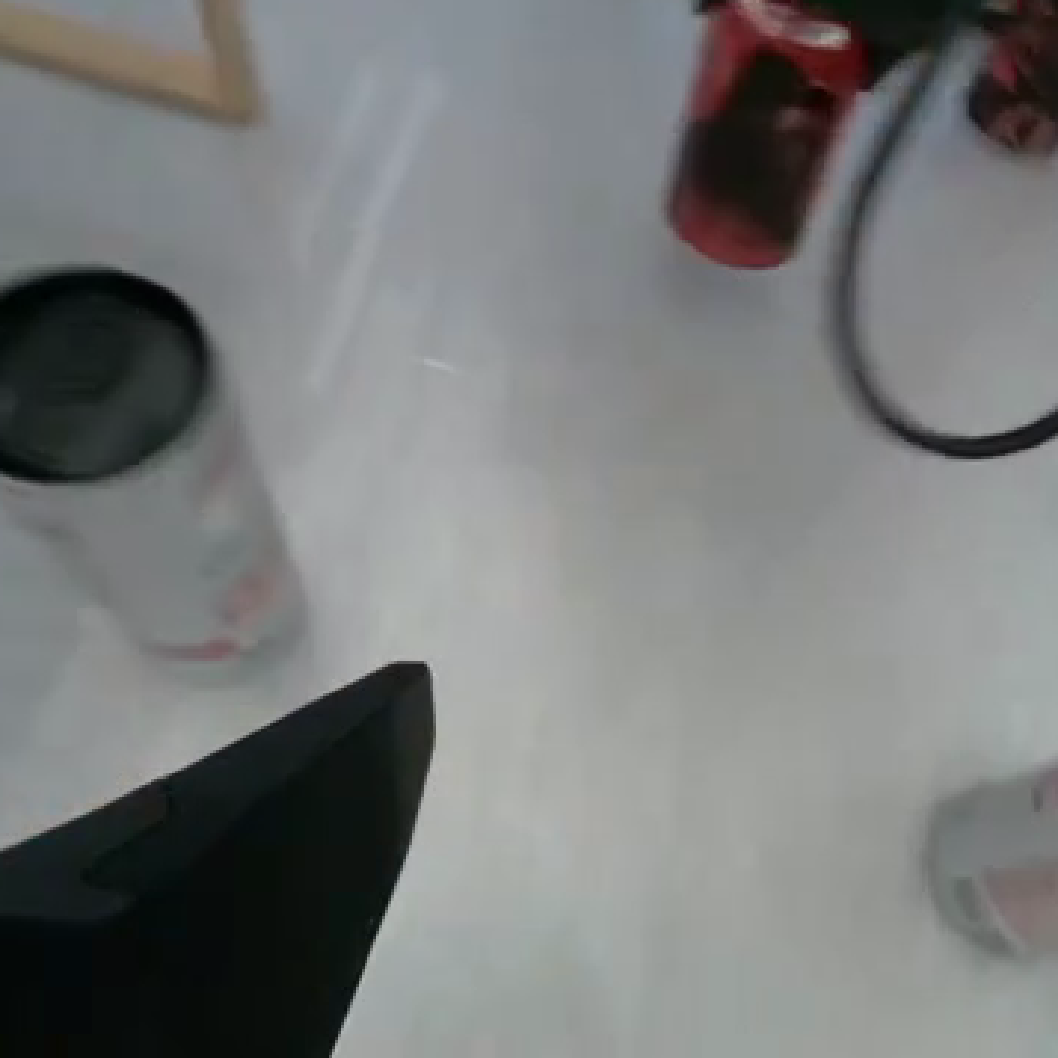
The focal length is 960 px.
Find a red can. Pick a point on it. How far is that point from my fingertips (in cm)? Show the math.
Where the fingertips would meet: pixel (758, 702), depth ~ 11.0 cm
Red can: pixel (783, 60), depth ~ 32.8 cm
Ahead = object depth - fingertip depth = 32.8 - 11.0 = 21.8 cm
Right of the fingertips ~ 2.9 cm
Down from the fingertips ~ -18.2 cm
Distance = sqrt(ahead**2 + right**2 + down**2) = sqrt(21.8**2 + 2.9**2 + (-18.2)**2) = 28.5 cm
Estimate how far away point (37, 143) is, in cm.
40.0
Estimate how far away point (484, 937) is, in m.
0.32
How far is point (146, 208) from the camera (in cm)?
39.9
